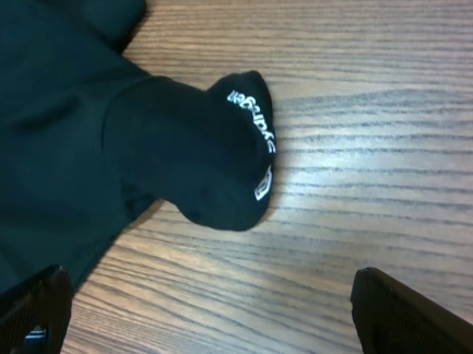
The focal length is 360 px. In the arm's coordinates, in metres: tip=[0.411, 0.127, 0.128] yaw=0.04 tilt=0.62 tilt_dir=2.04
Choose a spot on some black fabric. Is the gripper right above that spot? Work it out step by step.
Black fabric: at (31, 139)
Going straight down, the gripper lands at: (274, 238)
Gap right in the image ≈ -0.182 m
Gap up in the image ≈ 0.070 m
Image right, in the arm's axes = (cos(yaw), sin(yaw)) = (cos(0.04), sin(0.04)) = (0.999, 0.040)
Image up, in the arm's axes = (-sin(yaw), cos(yaw)) = (-0.040, 0.999)
Move = gap right × image right + gap up × image up = -0.182 × (0.999, 0.040) + 0.070 × (-0.040, 0.999) = (-0.185, 0.063) m
Goal = tip + move = (0.411, 0.127) + (-0.185, 0.063) = (0.226, 0.190) m
Length of the move = √((-0.185)² + 0.063²) = 0.195 m
Lined up (within 0.02 m)? 0.195 ≥ 0.02, so no
